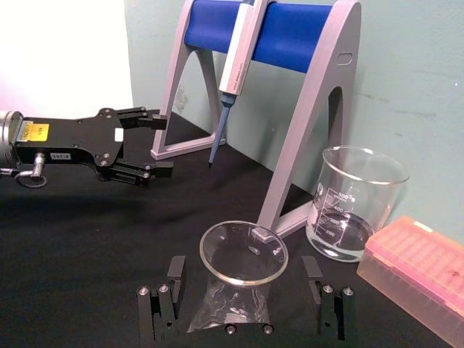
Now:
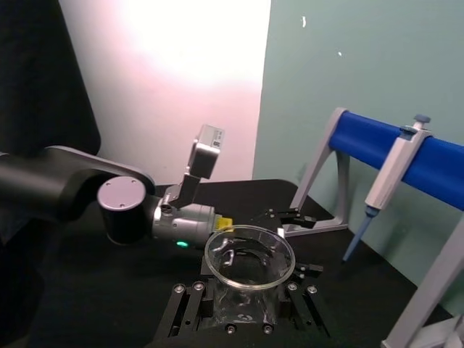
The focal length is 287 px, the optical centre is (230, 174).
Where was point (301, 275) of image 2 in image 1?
[146, 175]
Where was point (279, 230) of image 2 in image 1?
[116, 130]
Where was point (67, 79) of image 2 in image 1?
out of view
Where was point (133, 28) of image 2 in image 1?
out of view
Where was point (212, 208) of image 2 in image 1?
[12, 111]
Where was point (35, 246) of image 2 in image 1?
out of view
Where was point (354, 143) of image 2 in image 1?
[207, 32]
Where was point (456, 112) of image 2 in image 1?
out of view
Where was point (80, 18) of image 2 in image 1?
out of view
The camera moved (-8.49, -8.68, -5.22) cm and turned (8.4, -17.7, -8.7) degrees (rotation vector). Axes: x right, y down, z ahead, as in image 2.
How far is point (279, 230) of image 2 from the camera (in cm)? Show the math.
In image 1: (116, 130)
Lens distortion: small
Without the rotation = (116, 130) rotated by (-8.4, 17.7, 8.7) degrees = (215, 165)
Parallax in y = 165 - 230 = -65 px
Pixels from centre = 165 - 174 = -9 px
Depth = (focal length * move down - pixels from centre * move ahead) / parallax = (287 * (-8.68) - (-9) * (-5.22)) / (-65) = (-2491.16 - 46.98) / (-65) = -2538.14 / (-65) = 39.0 cm
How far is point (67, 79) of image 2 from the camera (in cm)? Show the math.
In image 1: out of view, so can't triangulate
Depth by eye ~ 69.2 cm
